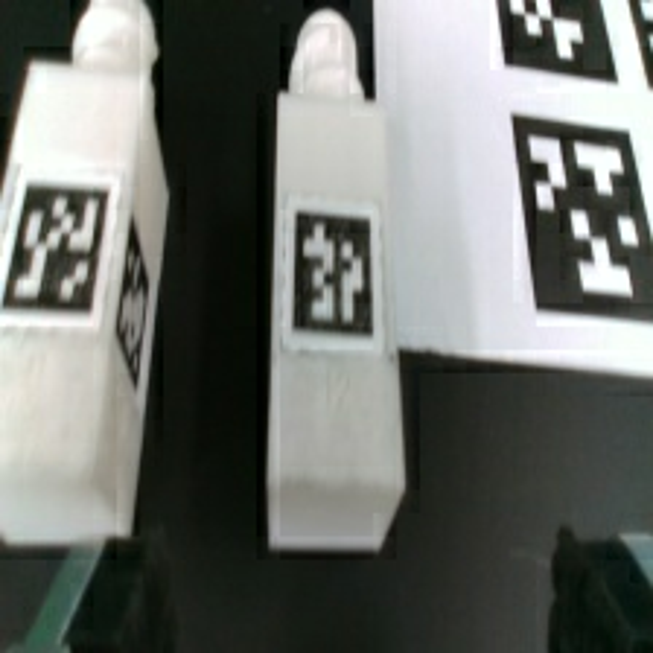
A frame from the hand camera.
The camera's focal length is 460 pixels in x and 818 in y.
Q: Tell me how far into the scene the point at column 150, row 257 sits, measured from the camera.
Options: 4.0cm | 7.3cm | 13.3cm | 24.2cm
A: 13.3cm
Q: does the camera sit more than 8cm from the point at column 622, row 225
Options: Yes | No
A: Yes
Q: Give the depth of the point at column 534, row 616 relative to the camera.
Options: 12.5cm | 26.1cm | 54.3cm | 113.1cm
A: 12.5cm
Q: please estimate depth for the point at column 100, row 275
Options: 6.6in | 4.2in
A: 4.2in
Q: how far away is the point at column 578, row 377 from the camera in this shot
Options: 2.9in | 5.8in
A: 5.8in
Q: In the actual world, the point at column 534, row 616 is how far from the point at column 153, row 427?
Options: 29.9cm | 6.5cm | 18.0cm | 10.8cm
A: 10.8cm
